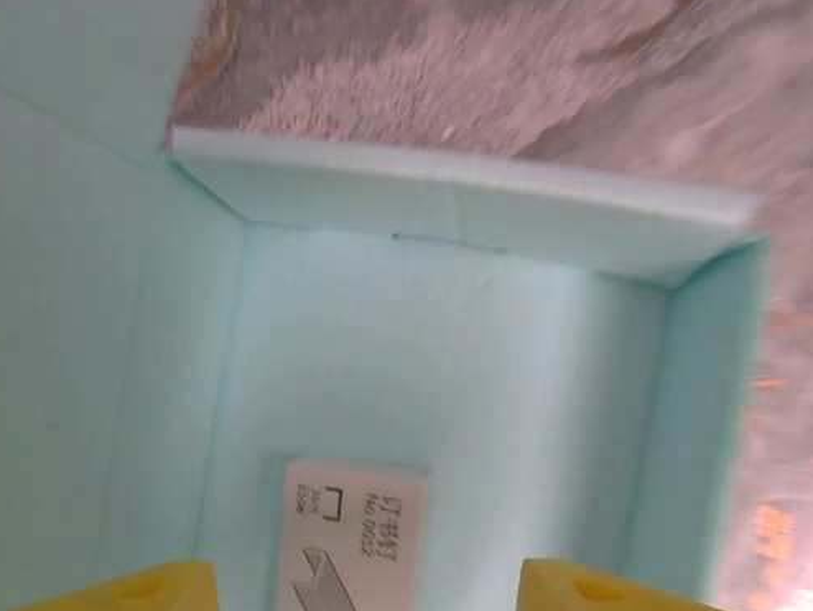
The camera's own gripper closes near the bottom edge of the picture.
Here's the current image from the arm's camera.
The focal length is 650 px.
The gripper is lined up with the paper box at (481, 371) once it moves 1 inch to the right and 0 inches up.
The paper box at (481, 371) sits 6 inches from the camera.
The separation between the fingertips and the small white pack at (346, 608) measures 2 inches.
